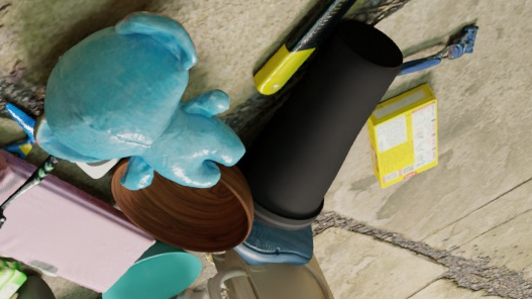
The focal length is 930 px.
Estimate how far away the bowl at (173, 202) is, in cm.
93.4
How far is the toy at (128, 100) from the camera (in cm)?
79.5
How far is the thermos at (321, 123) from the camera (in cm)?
92.7
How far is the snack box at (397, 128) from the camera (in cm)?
107.7
